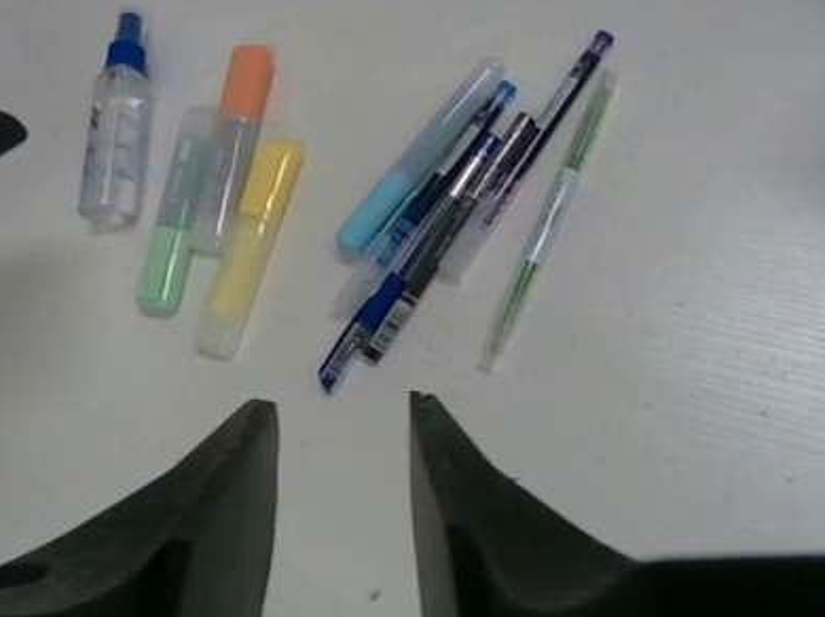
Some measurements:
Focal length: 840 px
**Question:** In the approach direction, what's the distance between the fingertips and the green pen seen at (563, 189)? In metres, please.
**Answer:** 0.209 metres

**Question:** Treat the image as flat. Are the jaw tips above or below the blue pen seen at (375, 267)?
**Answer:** below

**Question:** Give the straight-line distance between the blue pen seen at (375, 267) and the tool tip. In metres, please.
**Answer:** 0.270 metres

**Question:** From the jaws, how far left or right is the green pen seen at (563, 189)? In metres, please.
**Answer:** right by 0.095 metres

